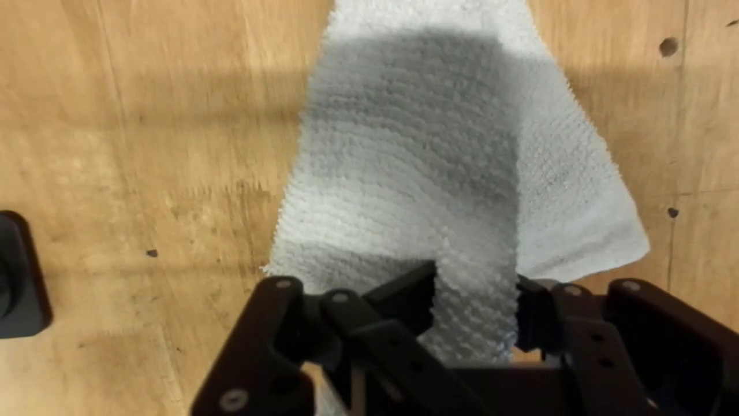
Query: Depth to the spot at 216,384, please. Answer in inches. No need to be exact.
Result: 3 in
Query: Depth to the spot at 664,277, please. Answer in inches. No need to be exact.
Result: 10 in
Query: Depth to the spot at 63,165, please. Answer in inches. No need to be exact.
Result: 10 in
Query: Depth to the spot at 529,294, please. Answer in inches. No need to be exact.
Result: 5 in
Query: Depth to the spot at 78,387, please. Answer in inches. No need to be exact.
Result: 11 in
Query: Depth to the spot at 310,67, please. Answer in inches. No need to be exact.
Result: 9 in
